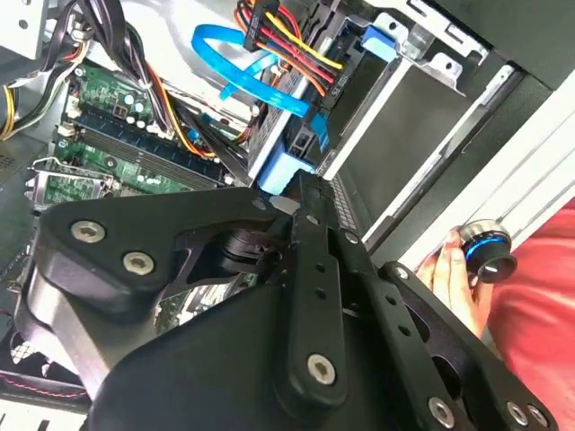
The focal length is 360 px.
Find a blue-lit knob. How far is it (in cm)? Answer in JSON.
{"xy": [484, 252], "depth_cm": 41.6}
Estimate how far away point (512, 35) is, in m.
0.154
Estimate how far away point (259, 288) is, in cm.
8.5
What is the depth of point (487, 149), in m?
0.184
